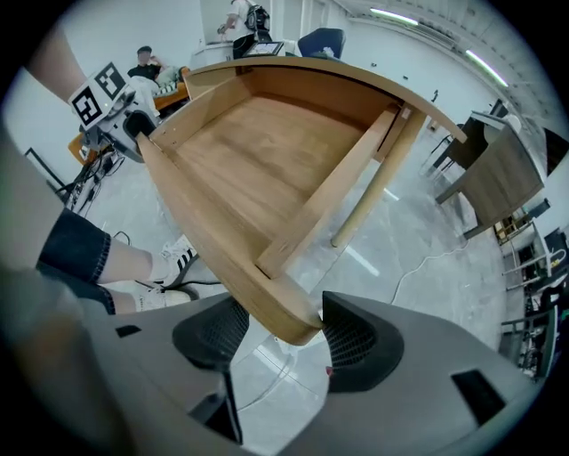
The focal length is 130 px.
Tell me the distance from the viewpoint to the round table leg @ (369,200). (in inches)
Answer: 10.5 in
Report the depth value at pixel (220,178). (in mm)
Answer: 180 mm
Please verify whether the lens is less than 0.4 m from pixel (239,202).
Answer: yes
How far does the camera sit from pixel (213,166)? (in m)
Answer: 0.190 m
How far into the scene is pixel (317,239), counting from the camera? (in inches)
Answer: 18.7 in
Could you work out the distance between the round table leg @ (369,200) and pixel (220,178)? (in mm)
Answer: 297 mm
